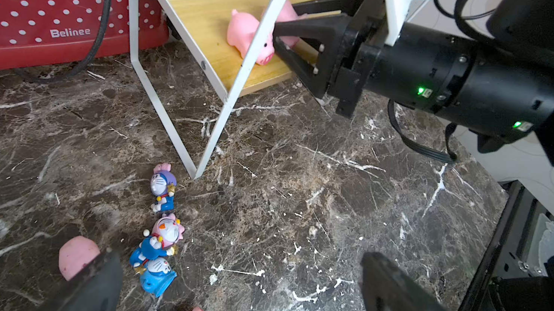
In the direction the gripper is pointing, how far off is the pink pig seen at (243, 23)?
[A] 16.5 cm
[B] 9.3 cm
A
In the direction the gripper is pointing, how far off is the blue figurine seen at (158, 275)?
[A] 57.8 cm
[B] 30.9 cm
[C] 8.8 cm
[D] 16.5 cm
C
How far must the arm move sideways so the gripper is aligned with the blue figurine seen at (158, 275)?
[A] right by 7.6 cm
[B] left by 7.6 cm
B
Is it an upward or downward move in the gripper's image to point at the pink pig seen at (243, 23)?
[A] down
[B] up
B
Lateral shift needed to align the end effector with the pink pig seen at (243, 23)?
right by 0.3 cm
